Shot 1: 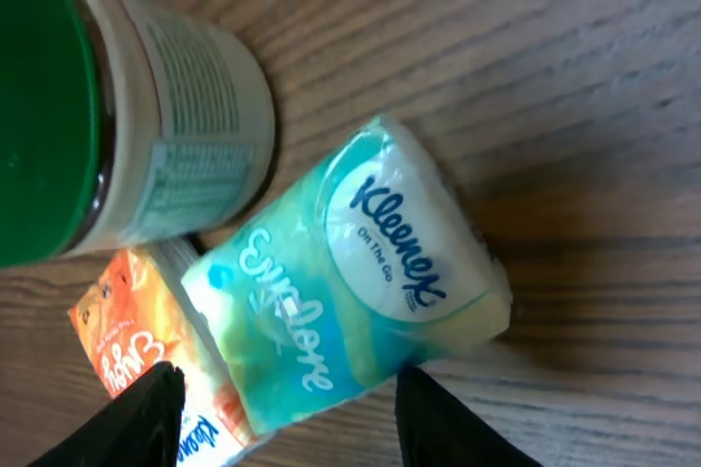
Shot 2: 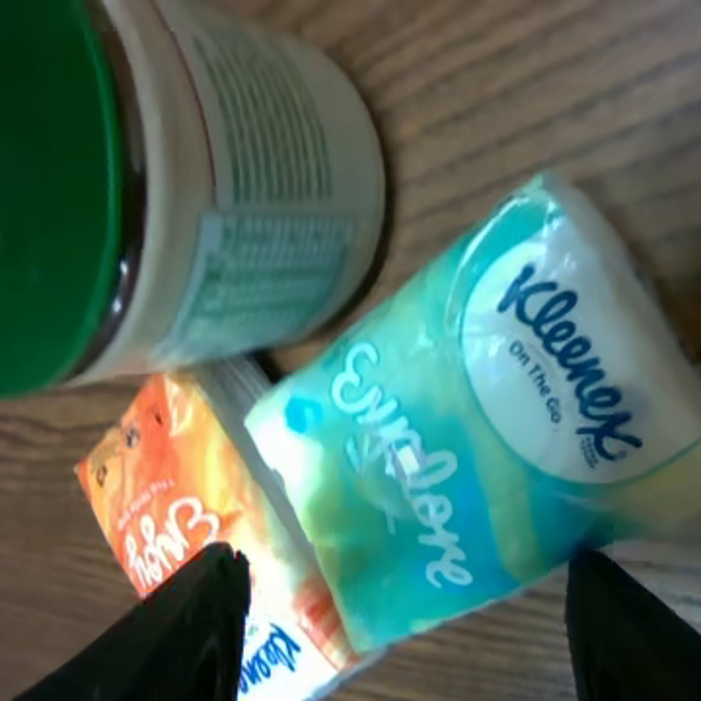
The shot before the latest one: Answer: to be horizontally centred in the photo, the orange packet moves right.
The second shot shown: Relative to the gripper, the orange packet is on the left.
